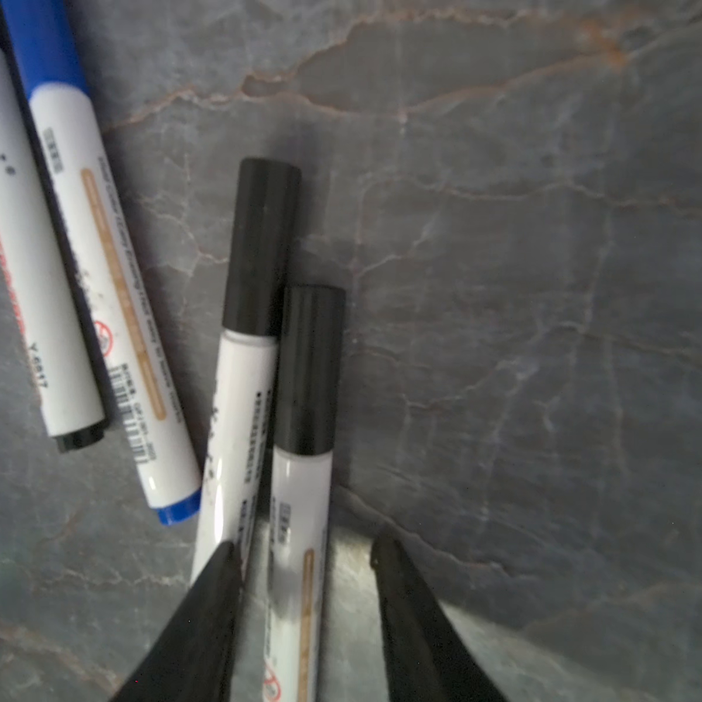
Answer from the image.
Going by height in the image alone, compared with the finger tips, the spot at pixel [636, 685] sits lower.
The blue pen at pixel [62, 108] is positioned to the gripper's left.
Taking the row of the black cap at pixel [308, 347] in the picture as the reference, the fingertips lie below it.
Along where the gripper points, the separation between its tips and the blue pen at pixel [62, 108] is 4 centimetres.
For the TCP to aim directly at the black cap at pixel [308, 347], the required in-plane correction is 0 centimetres right and 5 centimetres up.
